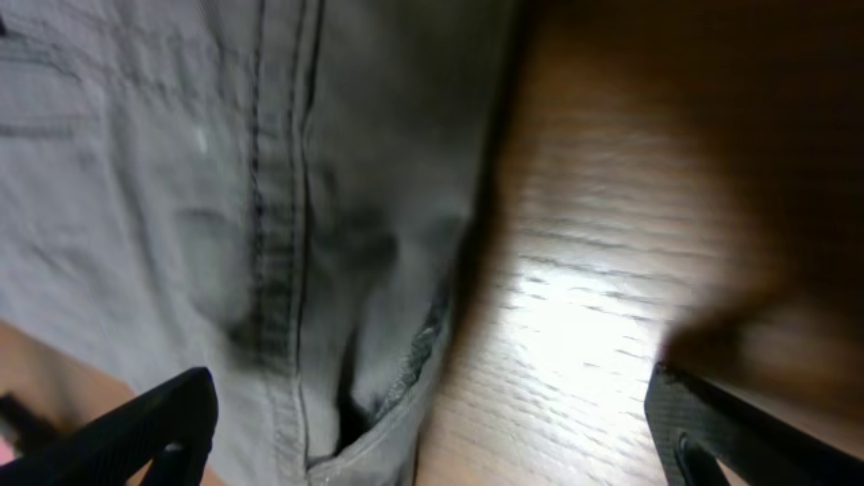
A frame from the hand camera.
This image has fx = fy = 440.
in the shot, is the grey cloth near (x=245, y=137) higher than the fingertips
yes
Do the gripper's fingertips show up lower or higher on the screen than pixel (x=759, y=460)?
higher
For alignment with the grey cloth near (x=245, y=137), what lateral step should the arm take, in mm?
58 mm to the left
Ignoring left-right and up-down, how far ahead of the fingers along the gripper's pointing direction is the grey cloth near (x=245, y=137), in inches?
2.6 in
